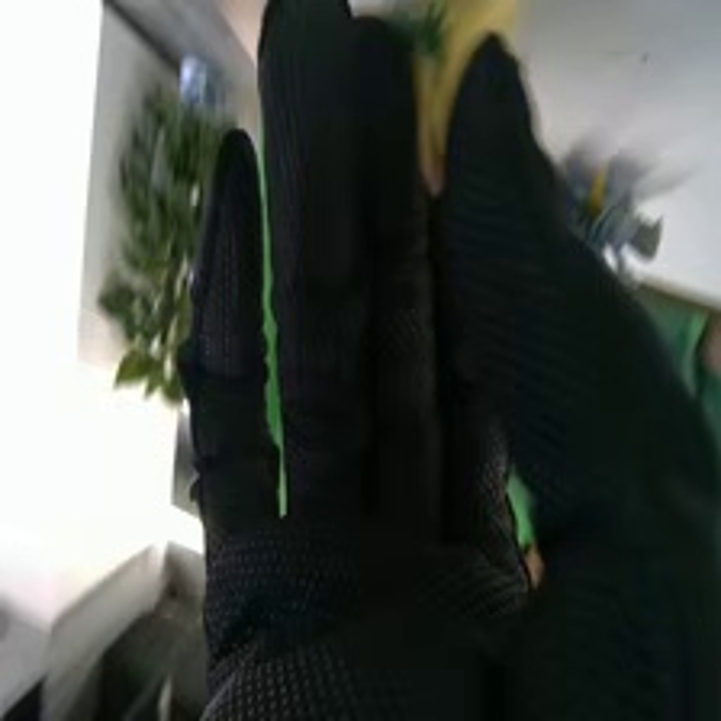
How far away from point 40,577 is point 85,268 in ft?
3.47

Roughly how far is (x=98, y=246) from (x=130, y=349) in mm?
395

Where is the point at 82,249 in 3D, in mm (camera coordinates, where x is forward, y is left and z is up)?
(1778, 1391, 302)

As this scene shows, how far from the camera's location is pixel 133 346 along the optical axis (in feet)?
6.88

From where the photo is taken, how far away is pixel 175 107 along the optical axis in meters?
1.91

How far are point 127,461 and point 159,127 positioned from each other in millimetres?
1225

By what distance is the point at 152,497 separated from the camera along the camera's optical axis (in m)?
2.59

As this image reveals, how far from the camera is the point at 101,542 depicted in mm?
2254

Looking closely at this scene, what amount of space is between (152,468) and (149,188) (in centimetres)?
117.4

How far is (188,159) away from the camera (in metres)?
1.99

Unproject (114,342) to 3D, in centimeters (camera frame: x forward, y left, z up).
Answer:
(200.7, 138.9, 4.8)

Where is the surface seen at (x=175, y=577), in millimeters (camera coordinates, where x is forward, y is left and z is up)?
(2844, 1484, -973)

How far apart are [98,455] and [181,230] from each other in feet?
2.97

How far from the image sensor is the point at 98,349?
1.94 metres

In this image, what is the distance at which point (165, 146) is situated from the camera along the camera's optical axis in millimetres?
1918

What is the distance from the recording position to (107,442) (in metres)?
2.17

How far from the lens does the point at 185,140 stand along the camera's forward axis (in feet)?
6.41
